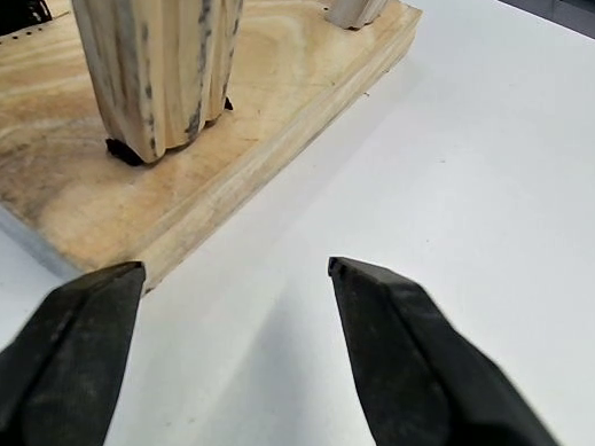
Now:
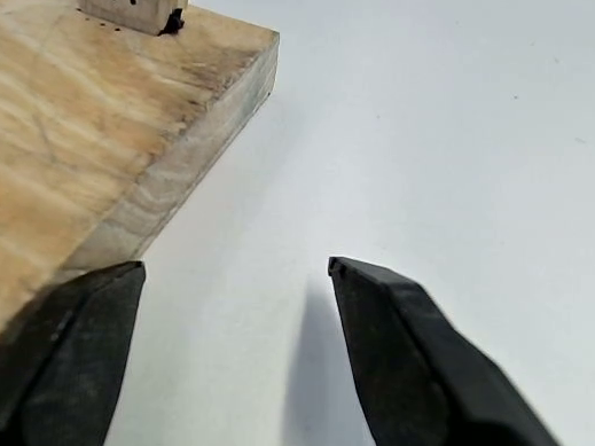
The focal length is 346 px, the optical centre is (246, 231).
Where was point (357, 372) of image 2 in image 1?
on the gripper
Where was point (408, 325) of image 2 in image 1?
on the gripper
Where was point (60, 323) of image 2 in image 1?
on the gripper
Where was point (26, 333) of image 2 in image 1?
on the gripper
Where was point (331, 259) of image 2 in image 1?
on the gripper
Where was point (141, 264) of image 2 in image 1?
on the gripper
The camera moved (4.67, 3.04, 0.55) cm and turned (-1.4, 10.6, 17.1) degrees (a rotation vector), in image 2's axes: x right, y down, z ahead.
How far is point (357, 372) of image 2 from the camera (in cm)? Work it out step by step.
In image 1: it moves with the camera, so can't triangulate
Estimated depth ~ 8.0 cm
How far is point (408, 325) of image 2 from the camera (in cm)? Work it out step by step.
In image 1: it moves with the camera, so can't triangulate
Estimated depth ~ 6.4 cm
